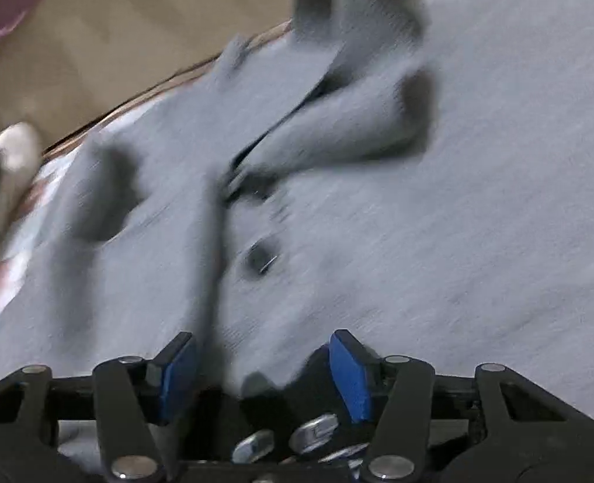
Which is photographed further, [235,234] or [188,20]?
[188,20]

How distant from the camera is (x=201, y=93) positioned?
32.7 centimetres

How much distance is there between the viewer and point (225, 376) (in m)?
0.189

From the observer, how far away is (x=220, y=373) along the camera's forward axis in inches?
7.51

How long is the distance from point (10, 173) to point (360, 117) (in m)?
0.478

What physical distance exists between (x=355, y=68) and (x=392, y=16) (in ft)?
0.128

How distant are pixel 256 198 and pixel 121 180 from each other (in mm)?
126

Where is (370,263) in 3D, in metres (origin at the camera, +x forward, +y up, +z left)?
(0.188, -0.010, -0.032)

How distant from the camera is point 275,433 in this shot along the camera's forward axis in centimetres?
15.9

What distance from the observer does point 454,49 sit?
0.771 ft

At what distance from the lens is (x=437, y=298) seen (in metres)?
0.165

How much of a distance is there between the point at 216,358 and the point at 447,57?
211 mm

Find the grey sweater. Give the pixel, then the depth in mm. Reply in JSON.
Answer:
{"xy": [530, 190], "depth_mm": 170}

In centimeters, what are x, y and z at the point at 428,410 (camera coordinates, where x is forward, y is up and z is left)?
(7.4, -3.1, -2.5)

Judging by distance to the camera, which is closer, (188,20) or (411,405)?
(411,405)

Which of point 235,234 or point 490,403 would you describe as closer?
point 490,403

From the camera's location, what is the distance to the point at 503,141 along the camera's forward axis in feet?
0.624

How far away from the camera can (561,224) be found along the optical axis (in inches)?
6.10
